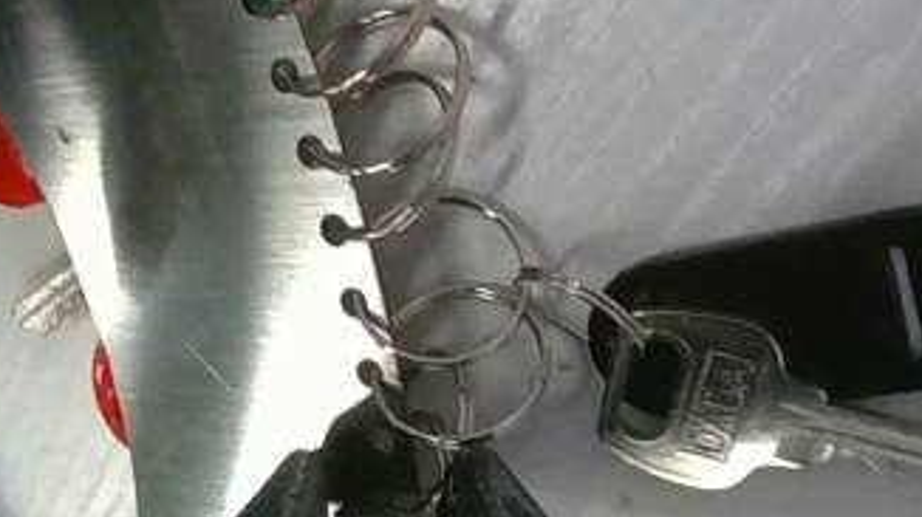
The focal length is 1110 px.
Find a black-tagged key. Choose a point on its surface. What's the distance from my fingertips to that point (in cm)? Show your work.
Where the fingertips would meet: pixel (393, 467), depth ≈ 14.9 cm
Black-tagged key: pixel (889, 303), depth ≈ 12.1 cm
Forward = object depth - fingertip depth = 12.1 - 14.9 = -2.8 cm
Right of the fingertips ≈ 5.5 cm
Down from the fingertips ≈ -2.1 cm
Straight-line distance = √(forward² + right² + down²) = √((-2.8)² + 5.5² + (-2.1)²) = 6.5 cm
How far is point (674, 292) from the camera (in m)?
0.13
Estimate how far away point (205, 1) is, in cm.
13.6
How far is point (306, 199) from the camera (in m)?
0.14
